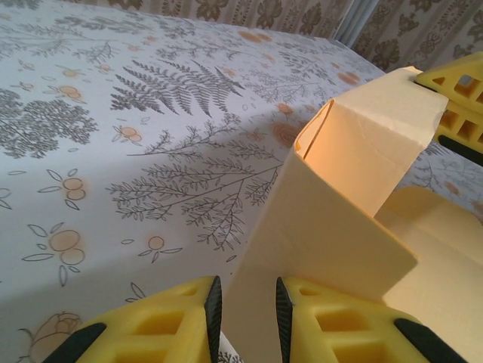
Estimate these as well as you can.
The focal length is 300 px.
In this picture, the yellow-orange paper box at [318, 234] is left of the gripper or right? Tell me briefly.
Right for the yellow-orange paper box.
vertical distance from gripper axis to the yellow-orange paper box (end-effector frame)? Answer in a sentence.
Shift 2.4 cm up to line up.
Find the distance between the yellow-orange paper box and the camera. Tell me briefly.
Around 8.0 cm.
